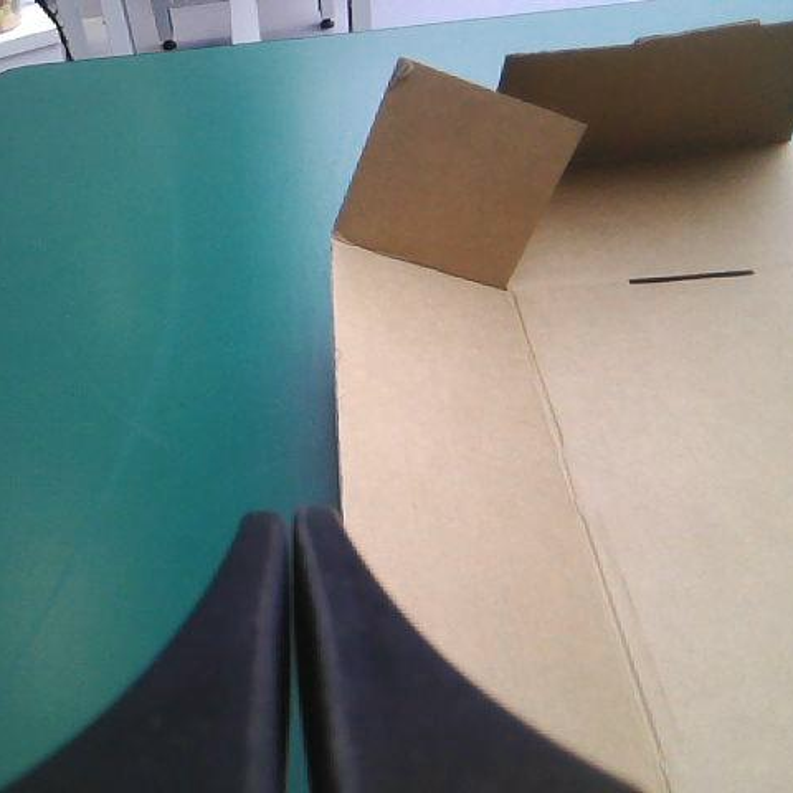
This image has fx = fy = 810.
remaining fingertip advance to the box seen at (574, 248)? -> 31.3 centimetres.
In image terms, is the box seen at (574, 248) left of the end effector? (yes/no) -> No.
